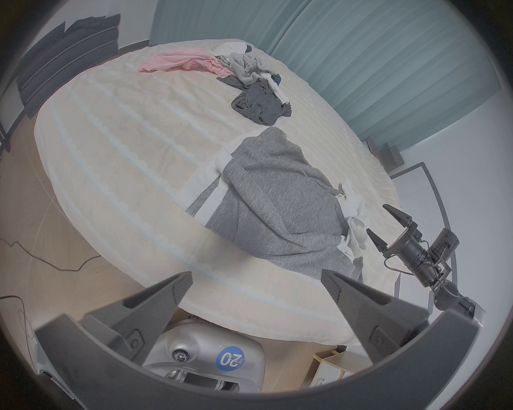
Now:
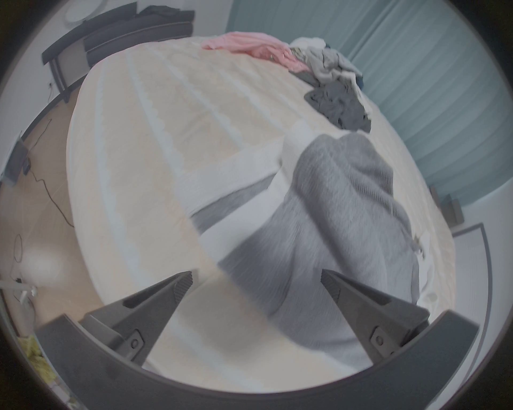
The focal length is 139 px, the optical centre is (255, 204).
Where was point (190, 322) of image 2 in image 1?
[202, 261]
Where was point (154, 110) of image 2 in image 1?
[133, 153]
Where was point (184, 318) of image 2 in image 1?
[199, 260]
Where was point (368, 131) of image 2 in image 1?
[288, 115]
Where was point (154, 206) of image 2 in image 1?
[164, 212]
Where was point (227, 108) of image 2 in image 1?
[180, 139]
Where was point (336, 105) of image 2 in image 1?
[255, 108]
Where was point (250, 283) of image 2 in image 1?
[222, 230]
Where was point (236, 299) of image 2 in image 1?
[219, 241]
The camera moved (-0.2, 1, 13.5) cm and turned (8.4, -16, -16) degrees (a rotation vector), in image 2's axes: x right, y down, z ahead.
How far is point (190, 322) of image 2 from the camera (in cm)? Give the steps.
In image 1: (202, 261)
Lens distortion: too large to triangulate
Depth by eye ≈ 8.6 cm
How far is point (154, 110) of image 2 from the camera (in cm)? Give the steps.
In image 1: (133, 153)
Lens distortion: too large to triangulate
Depth by eye ≈ 13.5 cm
